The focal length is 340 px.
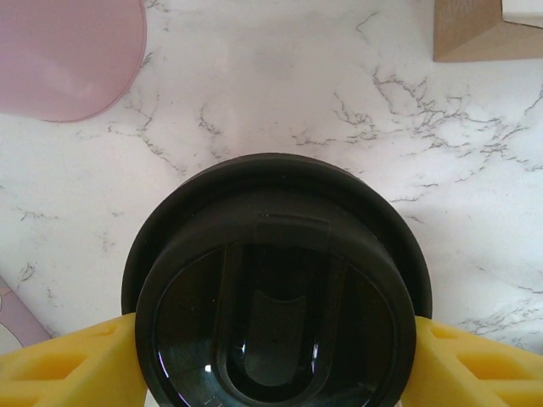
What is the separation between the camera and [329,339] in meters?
0.08

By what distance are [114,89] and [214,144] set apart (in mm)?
61

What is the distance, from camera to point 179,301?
7.9 centimetres

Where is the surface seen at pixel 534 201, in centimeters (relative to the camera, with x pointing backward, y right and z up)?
(-19.5, 15.4, 0.3)

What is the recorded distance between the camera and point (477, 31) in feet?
0.47

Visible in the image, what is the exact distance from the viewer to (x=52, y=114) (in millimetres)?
178

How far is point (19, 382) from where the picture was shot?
0.06 meters

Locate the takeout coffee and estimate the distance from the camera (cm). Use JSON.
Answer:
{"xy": [276, 297], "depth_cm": 8.0}

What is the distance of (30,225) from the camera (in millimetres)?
209

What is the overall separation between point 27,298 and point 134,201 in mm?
99

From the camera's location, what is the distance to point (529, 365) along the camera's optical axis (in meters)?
0.07

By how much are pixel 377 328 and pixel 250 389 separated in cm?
3.5

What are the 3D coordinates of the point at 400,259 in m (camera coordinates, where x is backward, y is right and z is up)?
(-0.092, 0.036, -0.015)

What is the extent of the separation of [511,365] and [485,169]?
155 mm

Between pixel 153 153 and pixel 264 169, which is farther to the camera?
pixel 153 153

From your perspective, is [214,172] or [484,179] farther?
[484,179]

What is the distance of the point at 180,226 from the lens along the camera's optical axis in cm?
8.9
